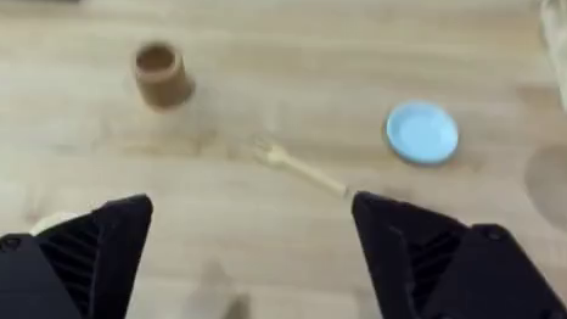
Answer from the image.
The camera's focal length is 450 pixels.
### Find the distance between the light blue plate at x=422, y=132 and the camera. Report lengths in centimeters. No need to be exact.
53 centimeters.

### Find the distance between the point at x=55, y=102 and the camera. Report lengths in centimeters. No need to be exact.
52 centimeters.

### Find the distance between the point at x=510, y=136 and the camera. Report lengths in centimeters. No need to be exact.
54 centimeters.

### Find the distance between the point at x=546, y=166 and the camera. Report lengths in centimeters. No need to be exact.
52 centimeters.

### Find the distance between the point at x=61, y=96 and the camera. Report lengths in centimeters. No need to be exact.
52 centimeters.

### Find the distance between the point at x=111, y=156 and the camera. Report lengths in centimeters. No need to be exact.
49 centimeters.

